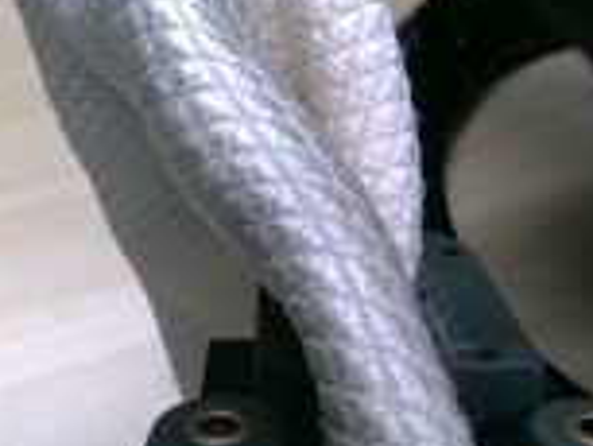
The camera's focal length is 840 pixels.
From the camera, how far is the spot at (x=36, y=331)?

27.5 centimeters

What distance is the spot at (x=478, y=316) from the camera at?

9.1 centimeters

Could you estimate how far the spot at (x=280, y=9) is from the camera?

9.8 centimeters

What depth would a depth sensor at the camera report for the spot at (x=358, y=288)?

7.8 centimeters

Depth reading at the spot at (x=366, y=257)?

8.0 centimeters

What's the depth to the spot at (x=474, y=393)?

8.0 centimeters

